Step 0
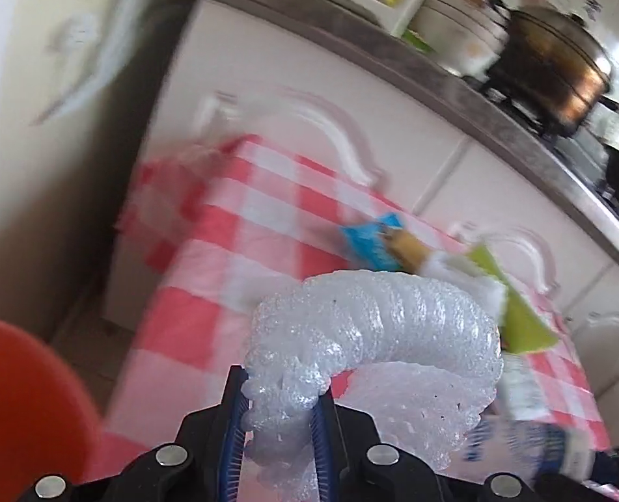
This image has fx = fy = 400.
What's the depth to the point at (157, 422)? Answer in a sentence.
I'd estimate 185 mm.

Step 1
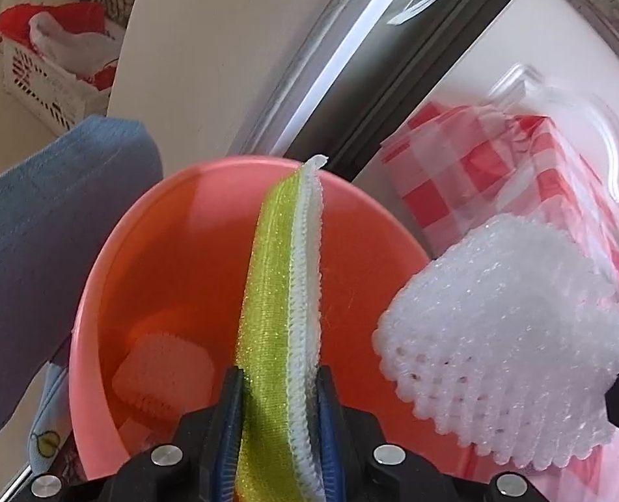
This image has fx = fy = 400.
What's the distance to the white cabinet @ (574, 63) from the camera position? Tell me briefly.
About 401 mm.

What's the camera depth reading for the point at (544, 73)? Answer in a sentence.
The camera is 431 mm from the point at (544, 73).

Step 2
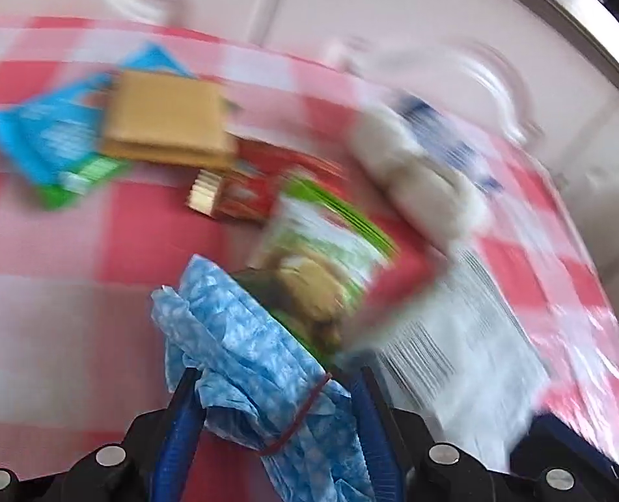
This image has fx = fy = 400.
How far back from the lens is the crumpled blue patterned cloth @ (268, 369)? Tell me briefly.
107 mm from the camera.

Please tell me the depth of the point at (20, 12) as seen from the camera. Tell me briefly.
228 mm, roughly.

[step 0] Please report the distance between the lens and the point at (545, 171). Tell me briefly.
Estimated at 506 mm.

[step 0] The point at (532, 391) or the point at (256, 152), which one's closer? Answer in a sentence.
The point at (532, 391) is closer to the camera.

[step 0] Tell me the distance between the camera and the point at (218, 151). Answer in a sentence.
It's about 517 mm away.

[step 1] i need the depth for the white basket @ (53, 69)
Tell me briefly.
About 641 mm.

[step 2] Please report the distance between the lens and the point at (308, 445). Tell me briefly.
Approximately 104 mm.

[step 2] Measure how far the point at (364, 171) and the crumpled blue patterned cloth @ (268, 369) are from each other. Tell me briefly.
Estimated: 165 mm.

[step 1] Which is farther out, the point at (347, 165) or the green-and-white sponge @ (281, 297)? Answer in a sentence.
The point at (347, 165) is further.

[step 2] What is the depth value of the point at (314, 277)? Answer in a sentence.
The point at (314, 277) sits about 148 mm away.

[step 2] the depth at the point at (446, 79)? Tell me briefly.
Depth: 355 mm.

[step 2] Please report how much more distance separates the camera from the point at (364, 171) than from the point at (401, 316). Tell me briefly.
Close to 86 mm.

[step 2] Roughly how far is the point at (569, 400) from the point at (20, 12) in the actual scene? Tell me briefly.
505 mm

